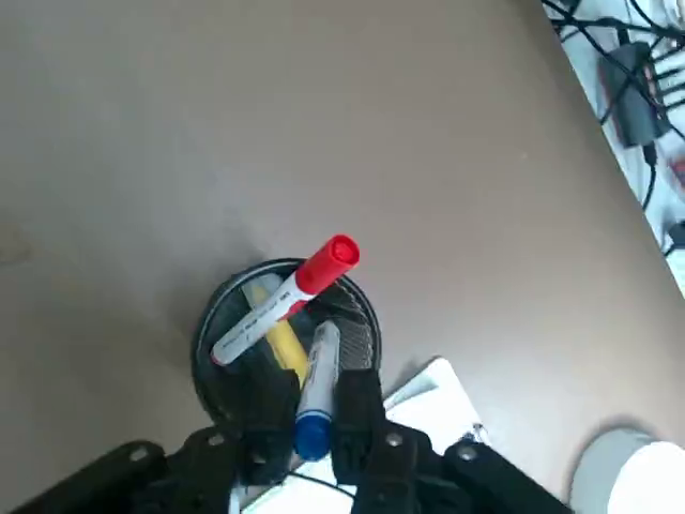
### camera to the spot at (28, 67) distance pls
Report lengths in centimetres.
24.3 cm.

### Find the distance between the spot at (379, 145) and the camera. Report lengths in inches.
12.5 in.

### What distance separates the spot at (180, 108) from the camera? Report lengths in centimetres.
27.0 cm.

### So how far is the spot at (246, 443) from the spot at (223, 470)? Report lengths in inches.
0.8 in.

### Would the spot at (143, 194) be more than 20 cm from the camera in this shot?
Yes.

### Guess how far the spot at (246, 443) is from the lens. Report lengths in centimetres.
11.0 cm.

